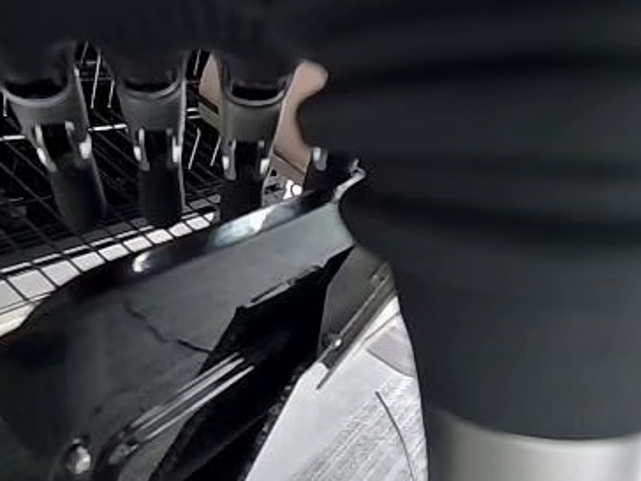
1. Which object has the greater depth, the spot at <178, 13> or the spot at <111, 268>? Reply in plain English.
The spot at <111, 268> is more distant.
2. The spot at <402, 270> is how far from the camera? Reply in plain English.
It's roughly 0.073 meters from the lens.
3. The spot at <76, 305> and the spot at <583, 360>: which is further from the camera? Reply in plain English.
It's the spot at <76, 305>.
4. What's the range from the camera to the spot at <536, 400>? Reply in plain English.
0.069 meters, roughly.
5. What's the camera's distance to the spot at <64, 413>? Reply in plain English.
About 0.139 meters.
6. Give me the direct distance from the spot at <178, 13> to the spot at <111, 268>. Reply in plain English.
About 0.061 meters.
